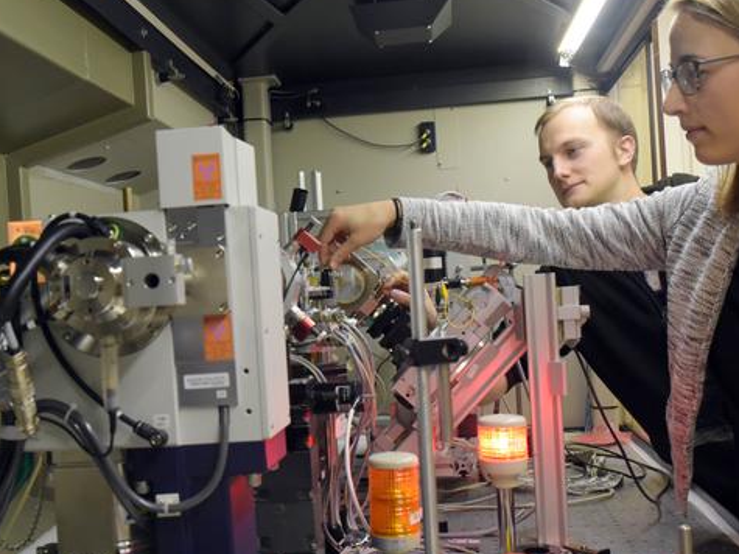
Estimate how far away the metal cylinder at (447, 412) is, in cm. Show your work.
Edges: (444, 365), (447, 449)
True size ≈ 11.0 cm
Size in pixels = √((447 - 444)² + (449 - 365)²) = 84 px
Focal length ≈ 710 px
Depth = focal length × true size / size in pixels = 710 × 11.0 / 84 = 93.0 cm
